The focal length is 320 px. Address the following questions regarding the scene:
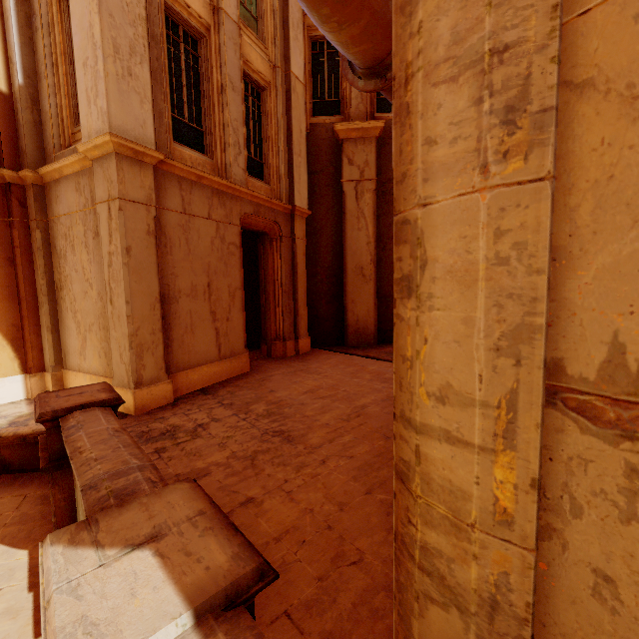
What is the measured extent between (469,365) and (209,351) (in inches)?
282

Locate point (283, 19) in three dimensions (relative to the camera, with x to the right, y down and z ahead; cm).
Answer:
(-107, -879, 936)

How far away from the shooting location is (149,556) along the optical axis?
1.12 meters

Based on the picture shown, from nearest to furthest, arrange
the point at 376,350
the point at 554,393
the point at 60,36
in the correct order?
the point at 554,393 < the point at 60,36 < the point at 376,350

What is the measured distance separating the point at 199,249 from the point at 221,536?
6.55 metres

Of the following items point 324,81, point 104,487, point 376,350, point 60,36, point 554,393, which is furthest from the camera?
point 324,81

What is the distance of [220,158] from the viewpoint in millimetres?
7527

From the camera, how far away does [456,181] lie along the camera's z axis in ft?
2.18

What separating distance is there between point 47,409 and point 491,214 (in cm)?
331

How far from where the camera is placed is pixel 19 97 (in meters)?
6.28

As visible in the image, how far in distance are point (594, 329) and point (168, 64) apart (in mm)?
8826

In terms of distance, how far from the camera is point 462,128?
0.65 meters

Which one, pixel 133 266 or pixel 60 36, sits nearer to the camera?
pixel 133 266

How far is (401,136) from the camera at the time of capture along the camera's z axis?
78 cm

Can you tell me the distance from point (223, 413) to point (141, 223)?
142 inches

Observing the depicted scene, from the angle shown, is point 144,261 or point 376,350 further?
point 376,350

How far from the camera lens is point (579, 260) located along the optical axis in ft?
1.96

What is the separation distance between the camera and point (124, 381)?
566 cm

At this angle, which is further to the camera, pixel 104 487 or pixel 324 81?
pixel 324 81

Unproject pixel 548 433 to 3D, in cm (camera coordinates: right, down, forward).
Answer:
(47, 24, 66)

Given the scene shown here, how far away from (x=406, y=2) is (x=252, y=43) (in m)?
10.5

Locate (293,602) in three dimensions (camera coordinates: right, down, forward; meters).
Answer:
(-0.18, 1.92, 2.17)

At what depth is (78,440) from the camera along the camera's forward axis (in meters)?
2.11
